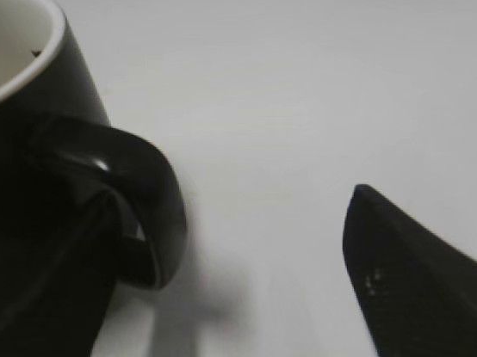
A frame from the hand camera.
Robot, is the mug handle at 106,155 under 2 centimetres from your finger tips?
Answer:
No
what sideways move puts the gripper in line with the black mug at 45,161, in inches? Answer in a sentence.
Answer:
For the fingers to line up with the black mug at 45,161, the hand should shift 1.6 inches left.
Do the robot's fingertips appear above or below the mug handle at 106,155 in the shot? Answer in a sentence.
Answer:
In the shot, the robot's fingertips are below the mug handle at 106,155.
